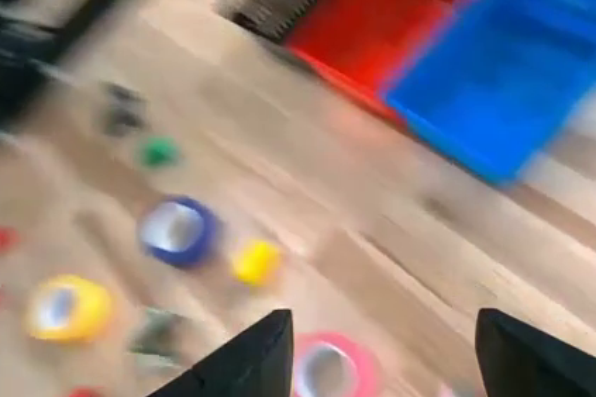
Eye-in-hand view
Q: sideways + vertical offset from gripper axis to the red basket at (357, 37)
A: 0.3 cm left and 9.1 cm up
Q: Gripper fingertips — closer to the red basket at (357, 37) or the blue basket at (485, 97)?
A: The blue basket
